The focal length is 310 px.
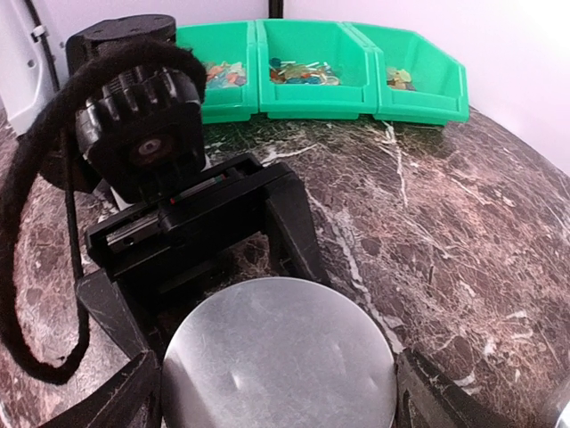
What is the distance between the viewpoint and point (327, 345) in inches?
3.83

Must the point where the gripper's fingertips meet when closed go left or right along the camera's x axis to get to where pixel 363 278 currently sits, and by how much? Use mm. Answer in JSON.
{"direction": "right", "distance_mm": 58}

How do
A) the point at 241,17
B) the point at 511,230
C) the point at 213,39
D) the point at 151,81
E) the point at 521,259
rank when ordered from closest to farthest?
the point at 151,81, the point at 521,259, the point at 511,230, the point at 213,39, the point at 241,17

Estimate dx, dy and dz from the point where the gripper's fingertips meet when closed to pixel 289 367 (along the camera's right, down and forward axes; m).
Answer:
(0.004, -0.001, -0.001)

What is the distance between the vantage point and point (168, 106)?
75 millimetres

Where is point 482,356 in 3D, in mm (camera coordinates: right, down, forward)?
(134, 92, 154)

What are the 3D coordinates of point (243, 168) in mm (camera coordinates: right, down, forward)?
(-17, -24, 157)

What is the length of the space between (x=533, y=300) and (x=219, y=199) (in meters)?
0.25

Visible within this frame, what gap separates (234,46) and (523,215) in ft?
1.35

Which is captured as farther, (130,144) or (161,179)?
(161,179)

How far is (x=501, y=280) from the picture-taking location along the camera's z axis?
191mm

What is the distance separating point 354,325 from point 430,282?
4.77 inches

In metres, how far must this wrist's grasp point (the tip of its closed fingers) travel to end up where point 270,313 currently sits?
0.02

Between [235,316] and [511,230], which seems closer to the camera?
[235,316]

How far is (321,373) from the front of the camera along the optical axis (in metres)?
0.09

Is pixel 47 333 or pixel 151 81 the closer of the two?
pixel 151 81

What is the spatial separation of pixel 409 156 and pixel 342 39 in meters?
0.18

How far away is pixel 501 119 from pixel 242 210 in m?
0.46

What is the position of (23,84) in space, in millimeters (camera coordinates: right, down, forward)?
(-169, -87, 142)

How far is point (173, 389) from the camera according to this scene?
88 millimetres

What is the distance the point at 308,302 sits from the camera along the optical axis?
108mm

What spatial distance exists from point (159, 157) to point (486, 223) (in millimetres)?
264

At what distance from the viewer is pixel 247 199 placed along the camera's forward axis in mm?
146

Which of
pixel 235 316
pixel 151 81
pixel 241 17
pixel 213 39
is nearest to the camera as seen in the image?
pixel 151 81

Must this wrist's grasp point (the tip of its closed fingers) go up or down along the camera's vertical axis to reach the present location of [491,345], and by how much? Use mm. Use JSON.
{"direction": "down", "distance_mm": 36}

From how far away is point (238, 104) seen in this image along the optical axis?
282mm

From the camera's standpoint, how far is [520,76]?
1.037ft
